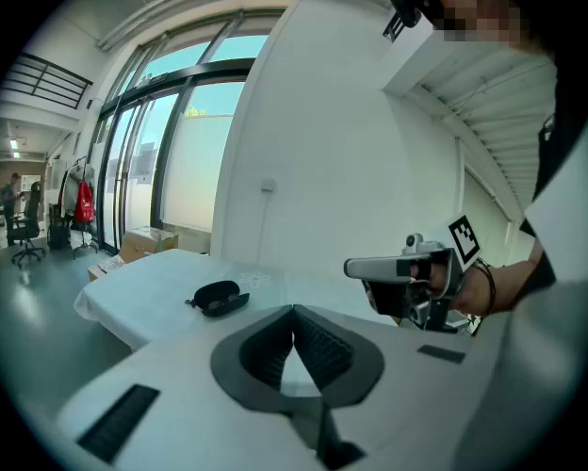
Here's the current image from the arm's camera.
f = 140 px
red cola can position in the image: red cola can not found
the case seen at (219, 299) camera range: 16.6 inches
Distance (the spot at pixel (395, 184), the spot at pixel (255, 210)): 44.5 inches
